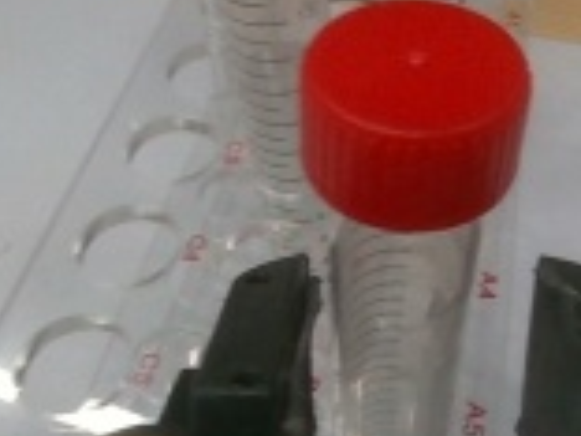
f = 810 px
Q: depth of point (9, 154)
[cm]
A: Maybe 26.4 centimeters.
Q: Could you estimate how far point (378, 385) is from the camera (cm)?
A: It's roughly 7.8 centimeters from the lens.
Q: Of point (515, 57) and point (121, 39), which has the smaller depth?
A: Point (515, 57) sits closer.
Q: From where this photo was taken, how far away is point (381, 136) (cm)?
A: I'd estimate 6.6 centimeters.
